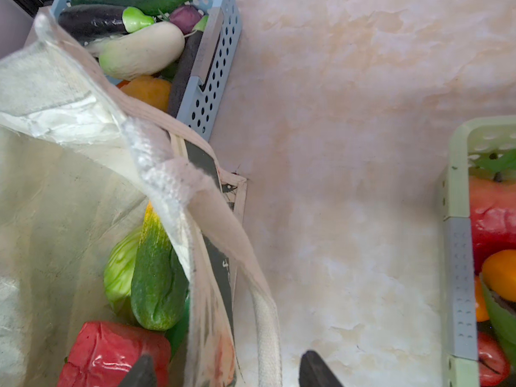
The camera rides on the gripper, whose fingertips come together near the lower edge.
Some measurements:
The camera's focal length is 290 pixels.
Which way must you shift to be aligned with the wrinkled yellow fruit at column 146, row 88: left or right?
left

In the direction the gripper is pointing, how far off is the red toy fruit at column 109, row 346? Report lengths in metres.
Roughly 0.085 m.

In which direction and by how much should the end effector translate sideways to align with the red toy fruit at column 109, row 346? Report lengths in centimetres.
That's 8.6 cm to the left.

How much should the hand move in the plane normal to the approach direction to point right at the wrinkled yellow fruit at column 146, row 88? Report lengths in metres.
It's 0.094 m to the left and 0.051 m up in the gripper's frame.

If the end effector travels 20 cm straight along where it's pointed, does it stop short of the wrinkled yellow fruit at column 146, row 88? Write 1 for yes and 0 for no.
1

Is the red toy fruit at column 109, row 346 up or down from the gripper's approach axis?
For pointing at the red toy fruit at column 109, row 346, the required vertical shift in the tool frame is down.

